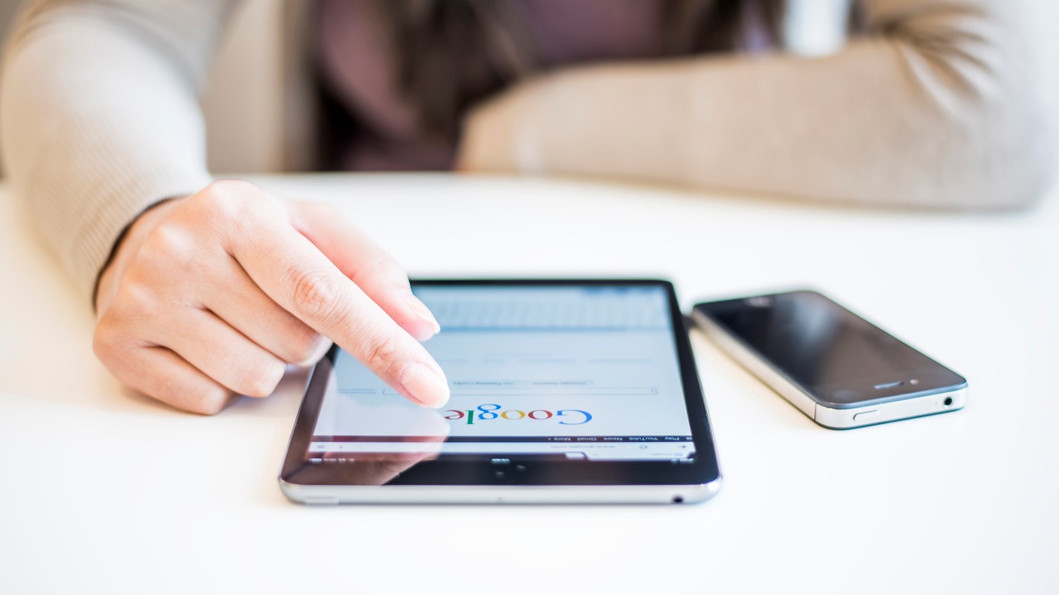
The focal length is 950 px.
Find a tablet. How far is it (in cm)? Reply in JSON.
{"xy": [518, 407], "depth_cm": 32.0}
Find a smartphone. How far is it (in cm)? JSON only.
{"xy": [829, 360], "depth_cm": 35.0}
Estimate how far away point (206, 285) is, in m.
0.325
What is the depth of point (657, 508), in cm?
28.8
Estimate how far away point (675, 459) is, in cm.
29.4
